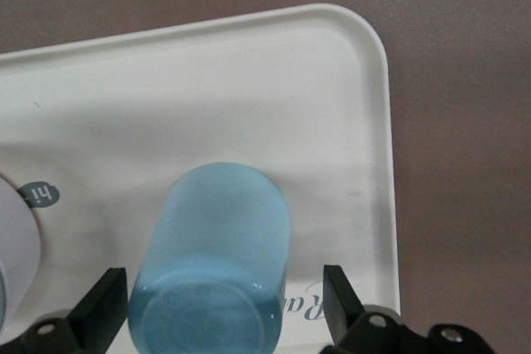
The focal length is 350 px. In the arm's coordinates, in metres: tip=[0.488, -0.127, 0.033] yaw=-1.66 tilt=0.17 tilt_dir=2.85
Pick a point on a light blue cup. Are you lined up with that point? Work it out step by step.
Light blue cup: pixel (213, 256)
Where the gripper would land: (232, 234)
Gap right in the image ≈ 0.001 m
Gap up in the image ≈ 0.035 m (measured parallel to the ground, though from here the point appears below the landing spot)
Image right, in the arm's axes = (cos(yaw), sin(yaw)) = (cos(-1.66), sin(-1.66)) = (-0.089, -0.996)
Image up, in the arm's axes = (-sin(yaw), cos(yaw)) = (0.996, -0.089)
Move = gap right × image right + gap up × image up = 0.001 × (-0.089, -0.996) + 0.035 × (0.996, -0.089) = (0.035, -0.004) m
Target = tip + move = (0.488, -0.127) + (0.035, -0.004) = (0.523, -0.131) m
Distance to move = √(0.035² + (-0.004)²) = 0.035 m
Lined up (within 0.02 m)? 0.035 ≥ 0.02, so no
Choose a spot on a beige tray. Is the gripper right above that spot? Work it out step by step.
Beige tray: pixel (352, 86)
Where the gripper would land: (232, 234)
Gap right in the image ≈ 0.066 m
Gap up in the image ≈ 0.083 m
Image right, in the arm's axes = (cos(yaw), sin(yaw)) = (cos(-1.66), sin(-1.66)) = (-0.089, -0.996)
Image up, in the arm's axes = (-sin(yaw), cos(yaw)) = (0.996, -0.089)
Move = gap right × image right + gap up × image up = 0.066 × (-0.089, -0.996) + 0.083 × (0.996, -0.089) = (0.077, -0.073) m
Target = tip + move = (0.488, -0.127) + (0.077, -0.073) = (0.565, -0.200) m
Distance to move = √(0.077² + (-0.073)²) = 0.106 m
Lined up (within 0.02 m)? 0.106 ≥ 0.02, so no
